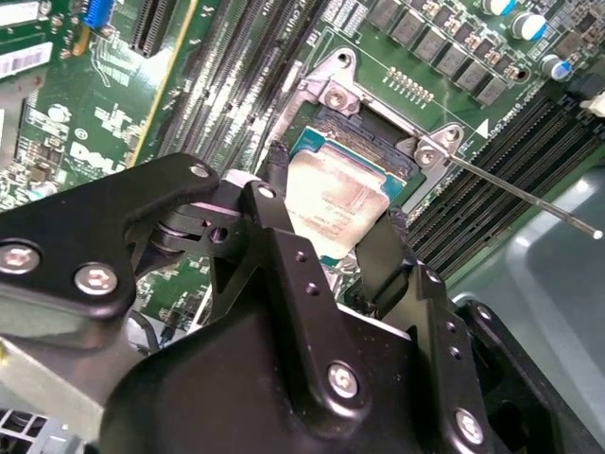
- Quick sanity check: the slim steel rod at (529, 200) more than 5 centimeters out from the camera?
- Yes.
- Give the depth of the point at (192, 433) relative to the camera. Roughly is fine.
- About 5 centimeters.
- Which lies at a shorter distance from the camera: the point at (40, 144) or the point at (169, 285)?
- The point at (40, 144).
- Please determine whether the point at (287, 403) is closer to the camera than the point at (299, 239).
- Yes.
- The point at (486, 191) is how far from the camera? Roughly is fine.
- About 17 centimeters.
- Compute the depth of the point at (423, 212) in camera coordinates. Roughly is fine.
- About 18 centimeters.
